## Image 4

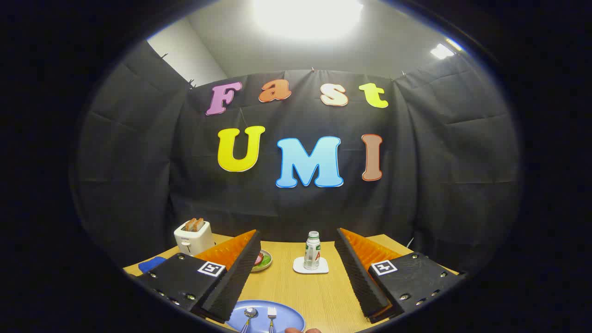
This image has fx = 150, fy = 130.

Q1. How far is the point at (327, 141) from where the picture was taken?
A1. 824 mm

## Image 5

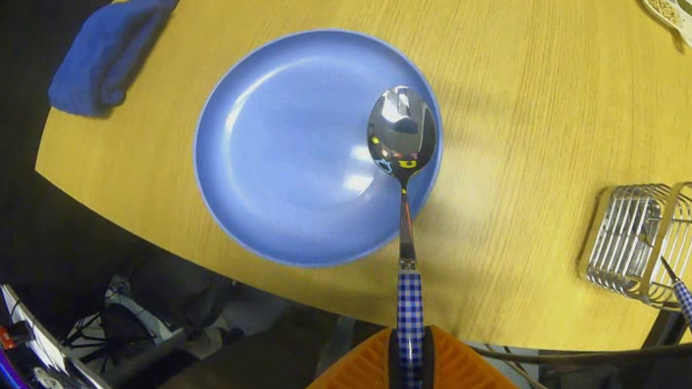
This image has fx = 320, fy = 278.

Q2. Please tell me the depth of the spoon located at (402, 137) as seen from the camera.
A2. 190 mm

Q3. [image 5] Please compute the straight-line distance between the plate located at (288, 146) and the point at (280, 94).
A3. 54 mm

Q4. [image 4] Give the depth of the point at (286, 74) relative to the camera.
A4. 899 mm

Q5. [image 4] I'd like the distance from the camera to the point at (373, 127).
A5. 833 mm

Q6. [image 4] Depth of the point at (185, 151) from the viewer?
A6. 856 mm

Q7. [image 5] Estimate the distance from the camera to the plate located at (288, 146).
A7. 270 mm

